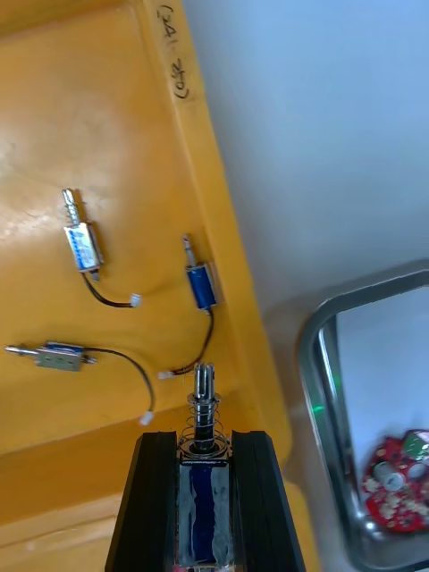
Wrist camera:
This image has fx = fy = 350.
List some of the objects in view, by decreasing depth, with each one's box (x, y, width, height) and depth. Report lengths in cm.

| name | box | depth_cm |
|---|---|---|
| silver metal tray | [299, 269, 130, 303] | 29.7 |
| yellow plastic tray | [0, 0, 291, 572] | 21.7 |

